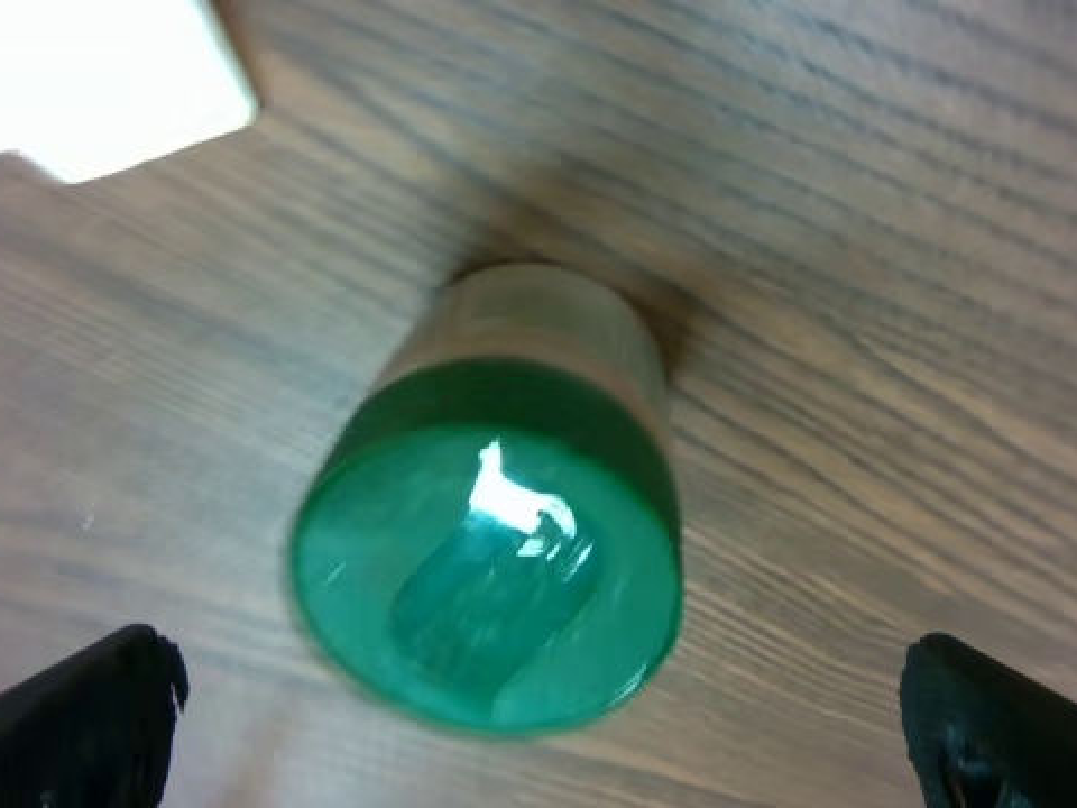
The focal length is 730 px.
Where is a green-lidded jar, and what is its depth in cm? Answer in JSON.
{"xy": [488, 537], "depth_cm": 11.2}
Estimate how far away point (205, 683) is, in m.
0.259
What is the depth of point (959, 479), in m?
0.196
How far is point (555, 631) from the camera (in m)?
0.117
